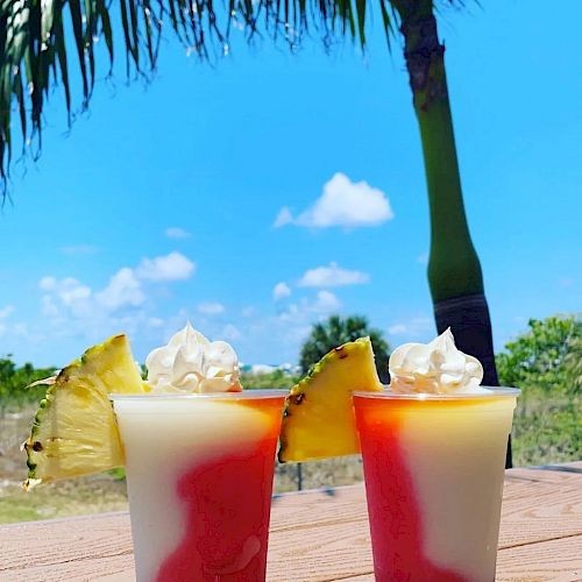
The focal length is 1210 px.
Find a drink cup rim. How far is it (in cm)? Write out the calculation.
Location: (204, 397)
Edges: (108, 397), (288, 392)
Apparent size = √((288 - 108)² + (397 - 392)²) = 180 px
Physical size ≈ 9.3 cm
Distance = focal length · physical size / apparent size = 1210 · 9.3 / 180 = 62.5 cm
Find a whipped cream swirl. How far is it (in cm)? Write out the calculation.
Location: (193, 364)
Edges: (146, 363), (238, 367)
Apparent size = √((238 - 146)² + (367 - 363)²) = 92 px
Physical size ≈ 4.9 cm
Distance = focal length · physical size / apparent size = 1210 · 4.9 / 92 = 64.4 cm
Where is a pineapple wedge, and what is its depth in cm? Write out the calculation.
Location: (82, 414)
Edges: (29, 488), (125, 335)
Apparent size = √((125 - 29)² + (488 - 335)²) = 181 px
Physical size ≈ 9.5 cm
Distance = focal length · physical size / apparent size = 1210 · 9.5 / 181 = 63.5 cm
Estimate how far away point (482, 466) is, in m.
0.63
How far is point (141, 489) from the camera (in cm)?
62.6
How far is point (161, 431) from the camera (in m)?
0.62
